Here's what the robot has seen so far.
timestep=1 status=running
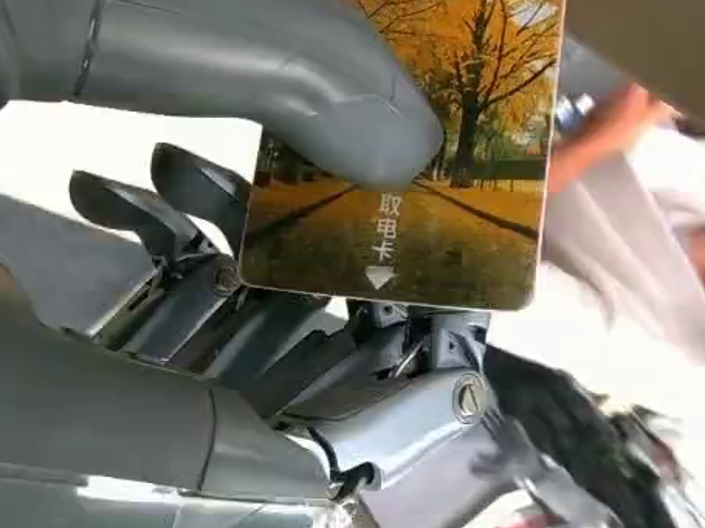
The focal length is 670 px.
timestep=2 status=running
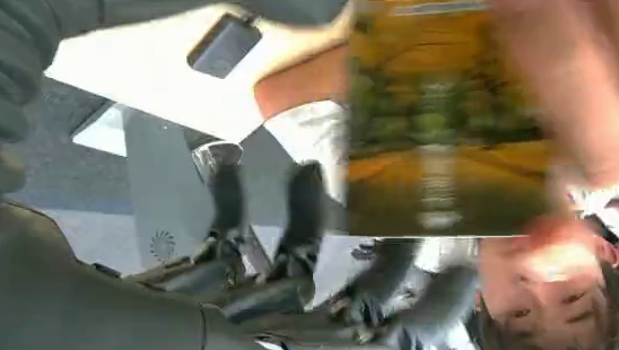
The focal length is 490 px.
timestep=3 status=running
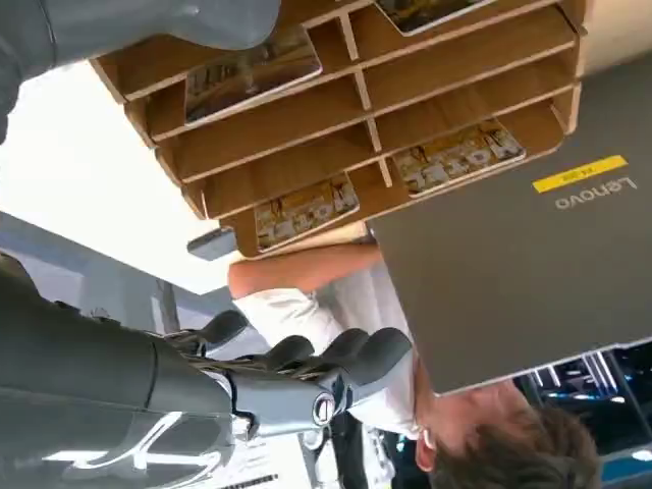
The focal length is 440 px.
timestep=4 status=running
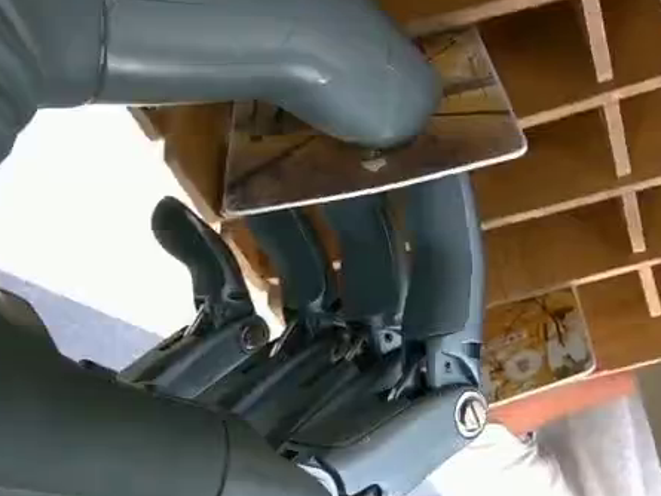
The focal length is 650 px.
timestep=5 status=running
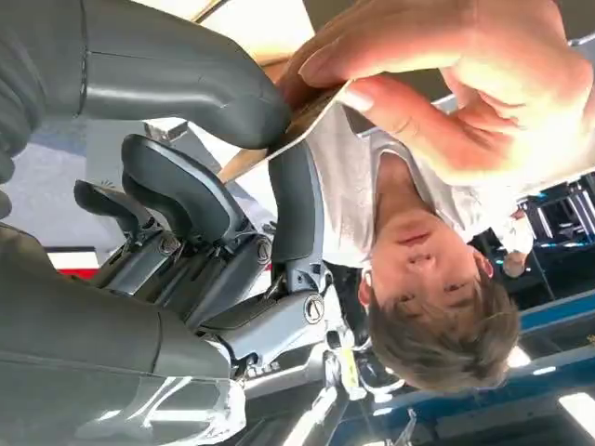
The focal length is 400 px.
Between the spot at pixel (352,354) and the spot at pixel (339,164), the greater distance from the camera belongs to the spot at pixel (352,354).
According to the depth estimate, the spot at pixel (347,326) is 184.6 centimeters from the camera.
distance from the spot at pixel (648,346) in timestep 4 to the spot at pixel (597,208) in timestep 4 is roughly 4.4 centimeters
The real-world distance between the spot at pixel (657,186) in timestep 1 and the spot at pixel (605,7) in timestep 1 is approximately 35.2 centimeters.
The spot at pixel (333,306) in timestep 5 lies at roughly 185.7 centimeters from the camera.
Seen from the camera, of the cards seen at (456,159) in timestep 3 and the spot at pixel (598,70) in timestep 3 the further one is the spot at pixel (598,70) in timestep 3.
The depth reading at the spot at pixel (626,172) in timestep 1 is 66.1 centimeters.
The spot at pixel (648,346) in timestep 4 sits 17.6 centimeters from the camera.
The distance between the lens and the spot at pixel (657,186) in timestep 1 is 66.8 centimeters.
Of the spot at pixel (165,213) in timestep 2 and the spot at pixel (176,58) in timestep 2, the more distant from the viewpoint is the spot at pixel (165,213) in timestep 2.
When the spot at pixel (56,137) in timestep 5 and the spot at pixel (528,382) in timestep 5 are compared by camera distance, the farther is the spot at pixel (528,382) in timestep 5.
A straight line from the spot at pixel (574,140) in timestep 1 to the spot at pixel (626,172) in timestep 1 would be 6.5 centimeters long.
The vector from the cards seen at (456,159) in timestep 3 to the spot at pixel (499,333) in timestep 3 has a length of 16.9 centimeters.
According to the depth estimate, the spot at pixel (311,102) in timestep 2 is 59.5 centimeters from the camera.
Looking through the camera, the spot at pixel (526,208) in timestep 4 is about 15.7 centimeters away.
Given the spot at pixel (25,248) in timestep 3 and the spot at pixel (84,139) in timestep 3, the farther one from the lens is the spot at pixel (25,248) in timestep 3.
